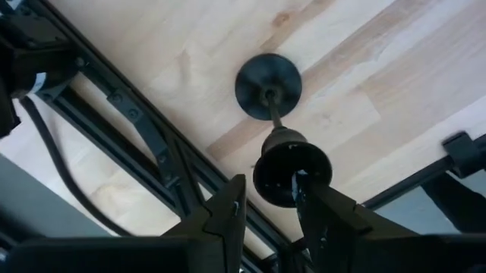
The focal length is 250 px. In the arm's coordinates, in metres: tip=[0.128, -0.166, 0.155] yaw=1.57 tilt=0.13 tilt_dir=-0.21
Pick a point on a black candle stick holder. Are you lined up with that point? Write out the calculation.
Black candle stick holder: pixel (267, 83)
Where the gripper would land: (267, 180)
Gap right in the picture ≈ 0.009 m
Gap up in the picture ≈ 0.002 m
Picture right, in the arm's axes = (cos(yaw), sin(yaw)) = (cos(1.57), sin(1.57)) = (0.001, 1.000)
Picture up, in the arm's axes = (-sin(yaw), cos(yaw)) = (-1.000, 0.001)
Move = gap right · picture right + gap up · picture up = 0.009 · (0.001, 1.000) + 0.002 · (-1.000, 0.001) = (-0.002, 0.009) m
New position = tip + move = (0.128, -0.166) + (-0.002, 0.009) = (0.126, -0.157) m
Length of the move = √((-0.002)² + 0.009²) = 0.009 m
Lined up (within 0.02 m)? 0.009 < 0.02, so yes
